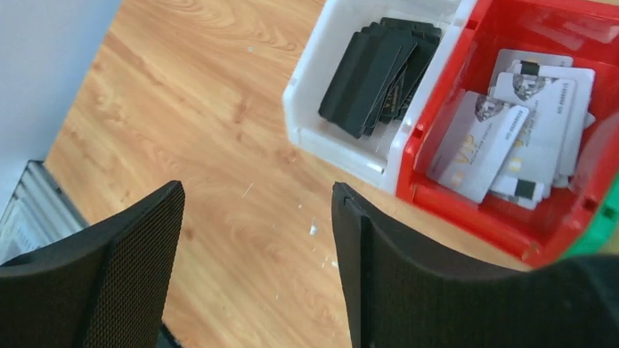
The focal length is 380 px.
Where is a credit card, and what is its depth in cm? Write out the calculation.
Position in the image: (544, 93)
Endpoints: (523, 180), (536, 75)
Size in pixels = sqrt((536 - 523)^2 + (180 - 75)^2) = 106 px
Real size: about 8.5 cm
Depth = focal length * real size / size in pixels = 380 * 8.5 / 106 = 30.5 cm
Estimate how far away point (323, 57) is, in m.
0.36
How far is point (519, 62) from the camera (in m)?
0.32
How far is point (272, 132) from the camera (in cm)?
44.7
